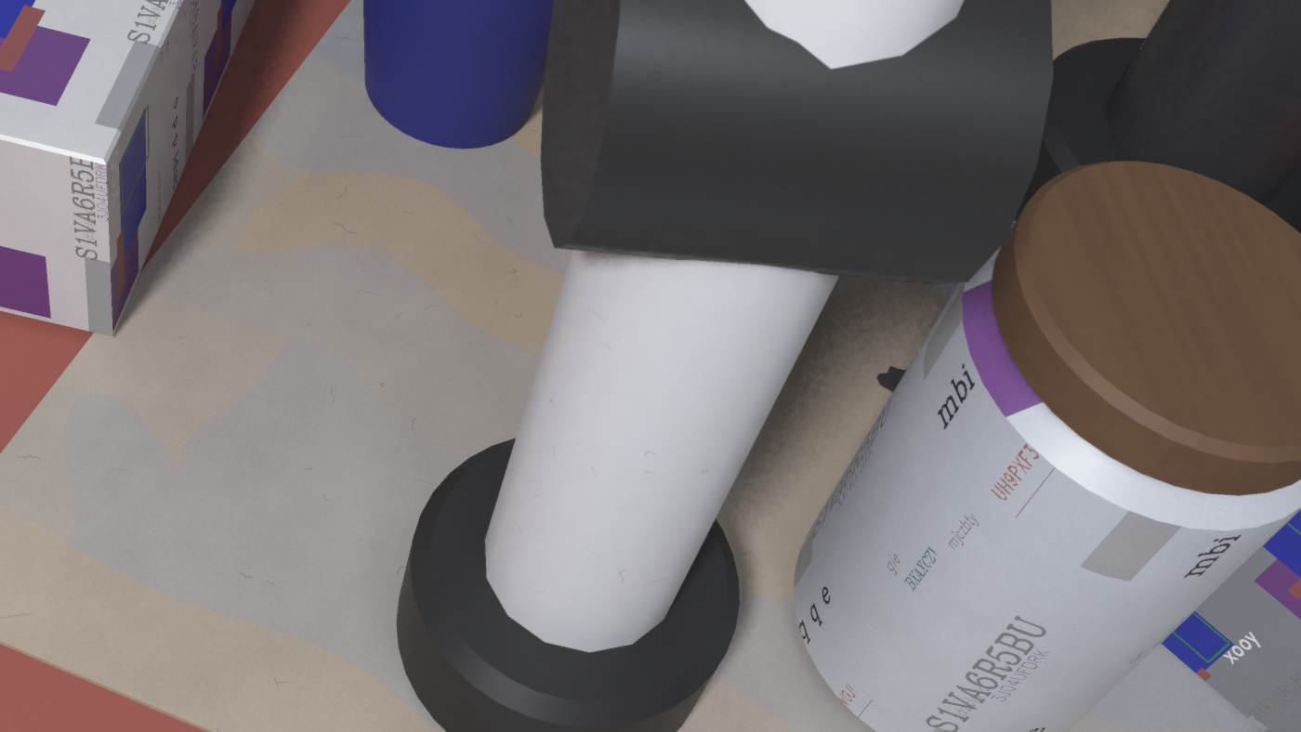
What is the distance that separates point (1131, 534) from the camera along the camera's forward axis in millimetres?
296

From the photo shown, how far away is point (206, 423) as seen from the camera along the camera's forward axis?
39.0 centimetres

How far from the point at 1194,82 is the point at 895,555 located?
196 mm

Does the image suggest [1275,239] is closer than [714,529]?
Yes

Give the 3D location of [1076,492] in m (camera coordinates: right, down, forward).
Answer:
(0.079, 0.024, 0.294)

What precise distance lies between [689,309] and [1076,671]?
0.144 meters

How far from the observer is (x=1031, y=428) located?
0.296 m

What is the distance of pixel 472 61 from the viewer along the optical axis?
43.5cm

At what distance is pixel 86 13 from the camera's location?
14.79 inches

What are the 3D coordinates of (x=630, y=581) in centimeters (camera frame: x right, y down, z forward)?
(-0.4, 4.3, 31.5)

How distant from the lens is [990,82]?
217 millimetres

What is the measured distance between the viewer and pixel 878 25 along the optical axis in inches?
8.22

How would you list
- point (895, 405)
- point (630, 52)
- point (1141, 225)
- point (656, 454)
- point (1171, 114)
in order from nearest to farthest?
1. point (630, 52)
2. point (656, 454)
3. point (1141, 225)
4. point (895, 405)
5. point (1171, 114)

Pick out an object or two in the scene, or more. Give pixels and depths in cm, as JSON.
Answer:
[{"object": "jar", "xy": [1065, 459], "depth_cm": 29.3}]

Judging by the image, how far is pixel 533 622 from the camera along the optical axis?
0.334 metres

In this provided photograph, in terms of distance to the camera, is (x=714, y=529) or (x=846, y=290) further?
(x=846, y=290)

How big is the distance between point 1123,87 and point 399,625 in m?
0.279

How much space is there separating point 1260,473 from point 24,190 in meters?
0.270
